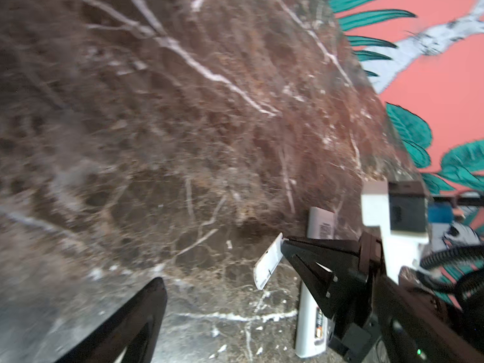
[request] Shift needed to aim at the batteries, excluding any forward motion in mm? A rough figure will do.
[reply] 72 millimeters right, 231 millimeters down
[request] Report fingertip-to-cover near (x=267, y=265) range. Report lengths in mm. A rough figure will do.
[reply] 129 millimeters
[request] What's the range from the camera to the batteries in mm? A rough figure will do.
[reply] 297 millimeters
